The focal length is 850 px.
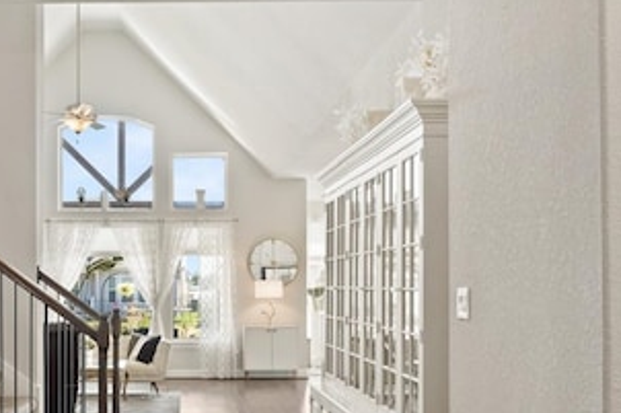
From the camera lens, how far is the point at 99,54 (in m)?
13.2

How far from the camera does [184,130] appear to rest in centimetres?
1320

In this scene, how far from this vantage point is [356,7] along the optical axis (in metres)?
6.30

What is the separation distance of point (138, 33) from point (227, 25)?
423 centimetres

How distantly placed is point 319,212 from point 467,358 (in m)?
10.9

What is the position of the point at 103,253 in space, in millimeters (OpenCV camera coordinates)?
(-3129, 702, 12681)

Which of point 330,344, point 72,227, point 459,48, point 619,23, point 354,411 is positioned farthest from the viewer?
point 72,227

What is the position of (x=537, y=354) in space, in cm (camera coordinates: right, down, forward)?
(66, 44, 263)

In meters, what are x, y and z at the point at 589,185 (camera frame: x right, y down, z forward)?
(0.70, -0.04, 2.33)

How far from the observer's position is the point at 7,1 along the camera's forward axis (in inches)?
186

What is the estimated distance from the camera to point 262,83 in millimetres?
9365

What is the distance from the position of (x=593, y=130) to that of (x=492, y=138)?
2.60 feet

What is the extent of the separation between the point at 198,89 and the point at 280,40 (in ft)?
14.9

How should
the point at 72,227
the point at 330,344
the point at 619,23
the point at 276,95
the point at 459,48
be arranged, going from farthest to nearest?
the point at 72,227 > the point at 276,95 > the point at 330,344 > the point at 459,48 > the point at 619,23

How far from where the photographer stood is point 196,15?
356 inches

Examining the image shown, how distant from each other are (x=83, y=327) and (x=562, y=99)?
320 centimetres

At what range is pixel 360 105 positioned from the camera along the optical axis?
7086 mm

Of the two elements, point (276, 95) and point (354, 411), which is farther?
point (276, 95)

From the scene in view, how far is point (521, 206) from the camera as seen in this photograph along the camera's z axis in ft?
9.22

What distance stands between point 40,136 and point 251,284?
684cm

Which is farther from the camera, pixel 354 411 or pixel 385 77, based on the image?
pixel 385 77

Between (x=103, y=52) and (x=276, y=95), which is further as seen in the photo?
(x=103, y=52)

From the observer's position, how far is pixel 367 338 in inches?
191
